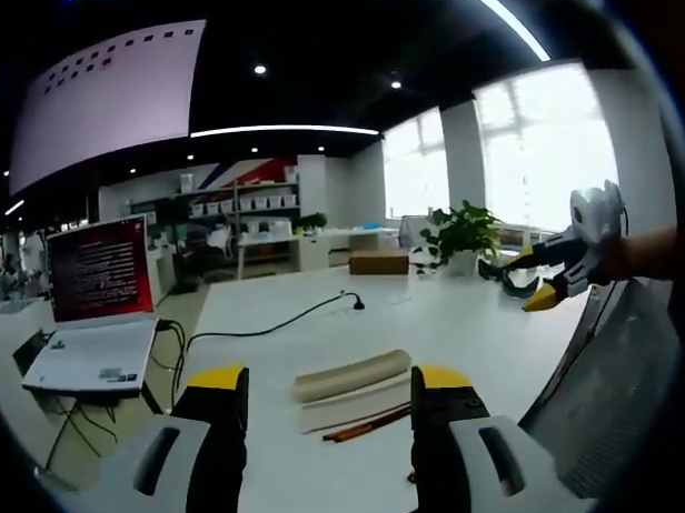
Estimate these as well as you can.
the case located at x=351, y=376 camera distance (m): 0.4
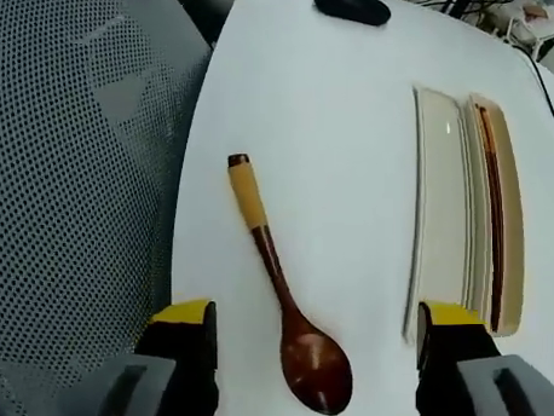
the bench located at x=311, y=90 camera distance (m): 0.2
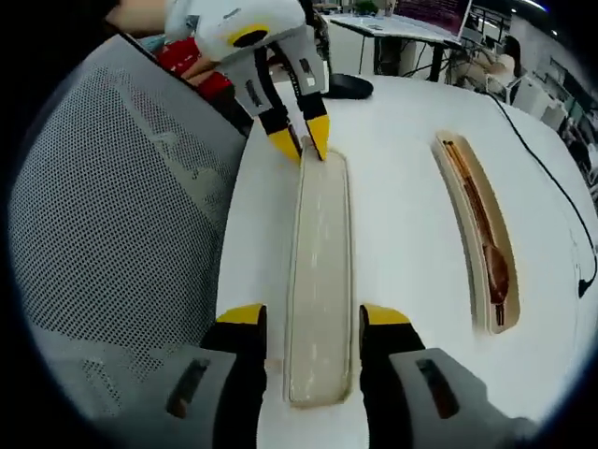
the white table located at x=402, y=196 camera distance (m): 0.2
